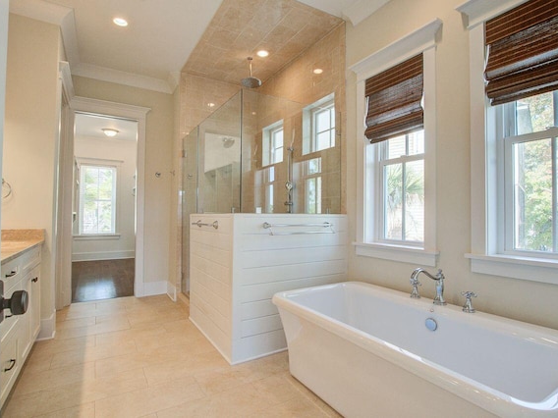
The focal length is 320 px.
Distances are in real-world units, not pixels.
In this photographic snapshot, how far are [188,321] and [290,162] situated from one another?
1.96 metres

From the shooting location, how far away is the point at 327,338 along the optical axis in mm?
1767

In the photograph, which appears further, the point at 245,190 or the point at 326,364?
the point at 245,190

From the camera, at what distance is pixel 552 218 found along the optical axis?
67.3 inches

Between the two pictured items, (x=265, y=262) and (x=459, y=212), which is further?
(x=265, y=262)

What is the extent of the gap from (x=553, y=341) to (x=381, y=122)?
1784 mm

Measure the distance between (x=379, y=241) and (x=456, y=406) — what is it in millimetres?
1638

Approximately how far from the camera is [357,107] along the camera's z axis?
280 centimetres

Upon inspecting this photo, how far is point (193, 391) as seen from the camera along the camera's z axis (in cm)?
202

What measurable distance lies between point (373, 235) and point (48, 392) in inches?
101

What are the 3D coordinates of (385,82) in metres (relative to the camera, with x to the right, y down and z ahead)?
(0.85, -1.01, 2.54)

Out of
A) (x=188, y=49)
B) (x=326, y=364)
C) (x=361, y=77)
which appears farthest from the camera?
(x=188, y=49)

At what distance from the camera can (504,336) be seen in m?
1.59

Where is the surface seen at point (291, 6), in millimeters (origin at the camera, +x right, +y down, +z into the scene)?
(112, -1820, 2868)

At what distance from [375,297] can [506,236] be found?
3.02 feet

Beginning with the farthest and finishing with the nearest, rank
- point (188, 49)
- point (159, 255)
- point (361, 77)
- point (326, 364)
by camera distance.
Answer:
point (159, 255), point (188, 49), point (361, 77), point (326, 364)

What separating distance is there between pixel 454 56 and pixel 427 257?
1.34 meters

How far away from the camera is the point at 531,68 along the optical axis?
1.66 meters

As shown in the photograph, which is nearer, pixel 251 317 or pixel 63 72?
pixel 251 317

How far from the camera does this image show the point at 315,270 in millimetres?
2747

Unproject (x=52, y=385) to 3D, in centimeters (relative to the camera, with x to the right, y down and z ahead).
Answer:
(-148, 116, 212)

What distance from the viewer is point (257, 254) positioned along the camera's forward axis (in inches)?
97.1

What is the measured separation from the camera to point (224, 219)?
100 inches
